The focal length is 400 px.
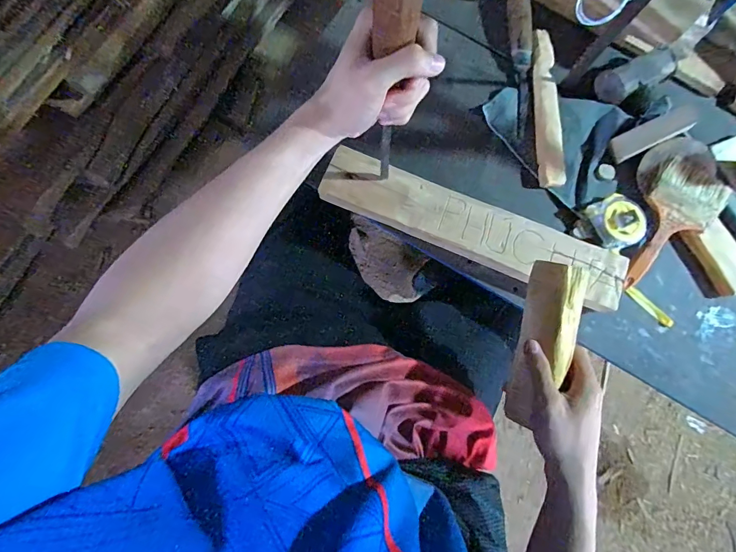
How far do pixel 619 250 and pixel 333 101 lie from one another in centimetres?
43.2

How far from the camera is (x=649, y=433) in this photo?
51.00 inches

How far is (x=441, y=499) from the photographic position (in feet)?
1.26

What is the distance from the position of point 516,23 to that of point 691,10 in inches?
8.33

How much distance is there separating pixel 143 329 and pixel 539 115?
0.55 metres

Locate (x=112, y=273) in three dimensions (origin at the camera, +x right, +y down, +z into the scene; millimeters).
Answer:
(-208, -3, 328)

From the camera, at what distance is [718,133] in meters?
0.56

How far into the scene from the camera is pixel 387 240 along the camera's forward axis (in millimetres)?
561

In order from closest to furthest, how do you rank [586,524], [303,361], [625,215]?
[586,524] < [303,361] < [625,215]

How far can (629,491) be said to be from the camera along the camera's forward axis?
4.172 ft

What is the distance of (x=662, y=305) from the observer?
0.54m

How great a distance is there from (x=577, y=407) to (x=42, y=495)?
1.370 ft

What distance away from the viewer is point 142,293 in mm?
319

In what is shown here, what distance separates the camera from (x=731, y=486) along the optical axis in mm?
1307

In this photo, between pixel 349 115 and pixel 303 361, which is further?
pixel 303 361

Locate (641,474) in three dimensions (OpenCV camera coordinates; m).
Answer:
(0.864, 0.623, 1.283)

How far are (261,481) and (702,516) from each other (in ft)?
5.14

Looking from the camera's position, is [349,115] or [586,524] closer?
[349,115]

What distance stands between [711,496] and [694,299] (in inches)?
46.28

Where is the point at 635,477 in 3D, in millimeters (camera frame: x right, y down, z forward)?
(841, 629, 1280)

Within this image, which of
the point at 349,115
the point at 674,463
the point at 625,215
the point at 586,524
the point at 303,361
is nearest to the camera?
the point at 349,115

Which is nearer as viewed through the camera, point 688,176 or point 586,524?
point 586,524

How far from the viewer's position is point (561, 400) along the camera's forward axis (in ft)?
1.28
